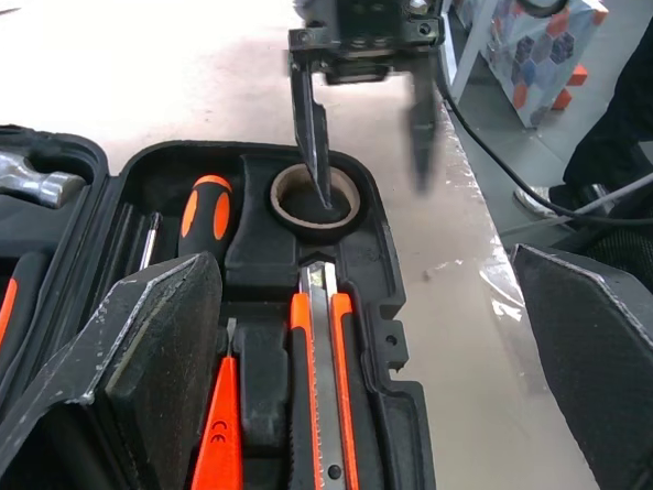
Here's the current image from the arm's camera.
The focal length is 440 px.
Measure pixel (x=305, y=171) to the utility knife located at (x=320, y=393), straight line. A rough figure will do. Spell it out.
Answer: Twelve centimetres.
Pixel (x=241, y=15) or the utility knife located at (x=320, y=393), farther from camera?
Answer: Pixel (x=241, y=15).
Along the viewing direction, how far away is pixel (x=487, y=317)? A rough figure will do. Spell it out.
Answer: Twenty-three centimetres.
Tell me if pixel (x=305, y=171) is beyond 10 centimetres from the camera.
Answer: Yes.
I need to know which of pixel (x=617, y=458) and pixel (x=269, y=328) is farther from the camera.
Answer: Pixel (x=269, y=328).
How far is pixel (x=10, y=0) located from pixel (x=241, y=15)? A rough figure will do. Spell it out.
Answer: Eighteen centimetres.
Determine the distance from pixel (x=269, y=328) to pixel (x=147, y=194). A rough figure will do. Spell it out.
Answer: Ten centimetres.
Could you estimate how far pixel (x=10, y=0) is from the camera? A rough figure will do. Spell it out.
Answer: Thirty-four centimetres.
